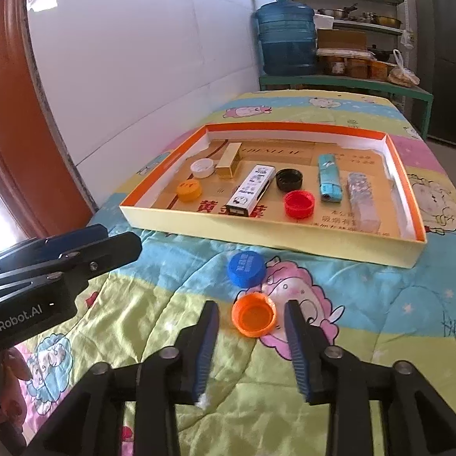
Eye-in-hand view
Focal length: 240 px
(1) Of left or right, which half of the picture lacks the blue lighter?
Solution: left
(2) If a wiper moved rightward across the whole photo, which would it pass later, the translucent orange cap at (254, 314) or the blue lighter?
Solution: the blue lighter
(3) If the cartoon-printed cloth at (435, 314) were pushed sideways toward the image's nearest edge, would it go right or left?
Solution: right
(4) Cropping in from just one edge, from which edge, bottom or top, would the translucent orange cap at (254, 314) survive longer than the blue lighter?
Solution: top
